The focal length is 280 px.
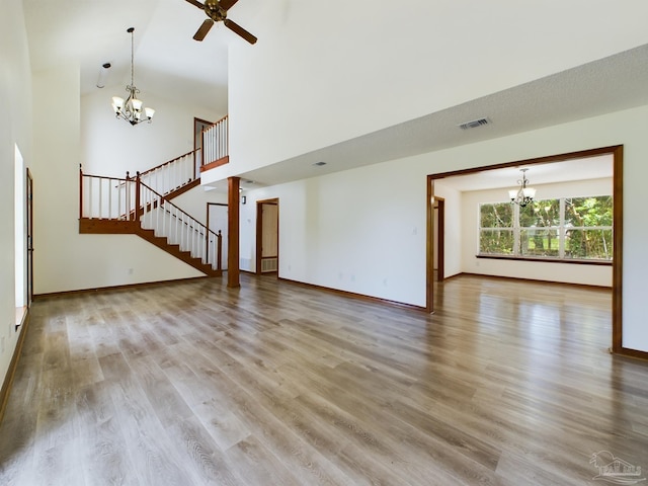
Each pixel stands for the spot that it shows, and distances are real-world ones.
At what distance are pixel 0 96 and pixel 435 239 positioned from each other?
24.8 ft

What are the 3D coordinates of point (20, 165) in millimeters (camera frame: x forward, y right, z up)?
(3367, -3645, 931)

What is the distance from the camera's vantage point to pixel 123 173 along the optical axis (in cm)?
739

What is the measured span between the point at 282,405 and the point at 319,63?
4.20m

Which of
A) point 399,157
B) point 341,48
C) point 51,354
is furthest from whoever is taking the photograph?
point 399,157

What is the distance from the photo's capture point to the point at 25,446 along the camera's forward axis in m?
1.61

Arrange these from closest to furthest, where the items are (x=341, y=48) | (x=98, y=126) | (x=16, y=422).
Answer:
(x=16, y=422) < (x=341, y=48) < (x=98, y=126)

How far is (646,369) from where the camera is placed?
258 cm

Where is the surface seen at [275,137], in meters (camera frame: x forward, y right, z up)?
(4.71, -0.81, 1.78)

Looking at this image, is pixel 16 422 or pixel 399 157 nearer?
pixel 16 422

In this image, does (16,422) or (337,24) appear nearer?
(16,422)

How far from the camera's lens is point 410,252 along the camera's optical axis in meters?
4.55

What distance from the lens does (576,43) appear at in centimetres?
209

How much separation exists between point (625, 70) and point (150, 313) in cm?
590

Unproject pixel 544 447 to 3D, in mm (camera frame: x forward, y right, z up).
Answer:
(1623, 1276, -1182)

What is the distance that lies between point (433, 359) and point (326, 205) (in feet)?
12.7

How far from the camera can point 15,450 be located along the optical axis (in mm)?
1578

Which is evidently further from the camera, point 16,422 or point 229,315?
point 229,315

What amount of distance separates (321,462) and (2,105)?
11.2ft

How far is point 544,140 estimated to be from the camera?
130 inches

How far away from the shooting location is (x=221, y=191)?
812 cm

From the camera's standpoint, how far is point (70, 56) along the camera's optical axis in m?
5.07

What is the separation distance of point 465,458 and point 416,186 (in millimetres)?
3675
